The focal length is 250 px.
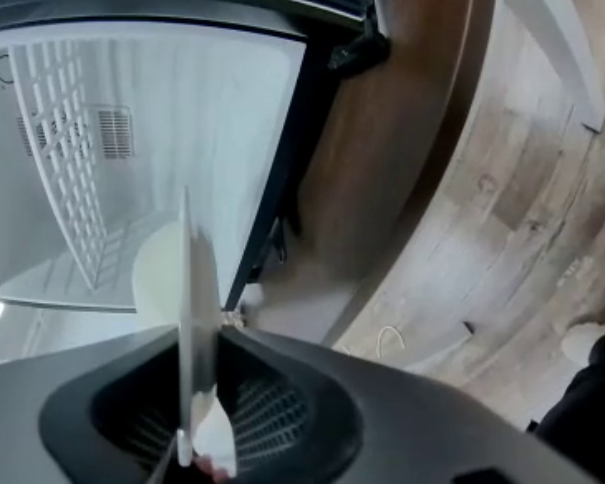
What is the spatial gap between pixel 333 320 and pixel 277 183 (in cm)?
13.5

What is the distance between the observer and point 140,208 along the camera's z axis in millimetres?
425

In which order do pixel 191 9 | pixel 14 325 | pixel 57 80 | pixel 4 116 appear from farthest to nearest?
1. pixel 14 325
2. pixel 4 116
3. pixel 57 80
4. pixel 191 9

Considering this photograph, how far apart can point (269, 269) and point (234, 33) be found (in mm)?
283

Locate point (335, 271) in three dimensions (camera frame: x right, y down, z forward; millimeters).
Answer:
(29, 25, 226)

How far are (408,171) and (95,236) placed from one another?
422mm

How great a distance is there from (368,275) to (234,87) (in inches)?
10.29

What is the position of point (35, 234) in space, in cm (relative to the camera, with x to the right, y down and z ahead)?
(-48.5, 0.5, 29.4)

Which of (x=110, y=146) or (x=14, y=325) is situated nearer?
(x=110, y=146)

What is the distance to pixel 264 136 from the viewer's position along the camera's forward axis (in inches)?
8.15

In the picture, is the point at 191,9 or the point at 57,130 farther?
the point at 57,130

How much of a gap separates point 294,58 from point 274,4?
60mm

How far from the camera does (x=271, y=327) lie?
35.2cm

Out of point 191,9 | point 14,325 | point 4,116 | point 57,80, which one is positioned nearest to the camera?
point 191,9

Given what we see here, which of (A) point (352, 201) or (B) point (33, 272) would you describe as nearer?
(A) point (352, 201)

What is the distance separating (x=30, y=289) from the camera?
25.0 cm

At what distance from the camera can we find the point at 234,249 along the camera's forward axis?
317 mm

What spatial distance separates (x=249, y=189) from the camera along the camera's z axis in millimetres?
253

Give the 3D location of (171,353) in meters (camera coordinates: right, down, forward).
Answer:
(-0.047, 0.045, 0.084)

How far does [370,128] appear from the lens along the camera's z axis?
0.17 metres

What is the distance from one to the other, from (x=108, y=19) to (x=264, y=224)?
231 mm

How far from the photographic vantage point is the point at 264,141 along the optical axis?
0.21m

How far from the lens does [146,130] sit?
32.0 centimetres
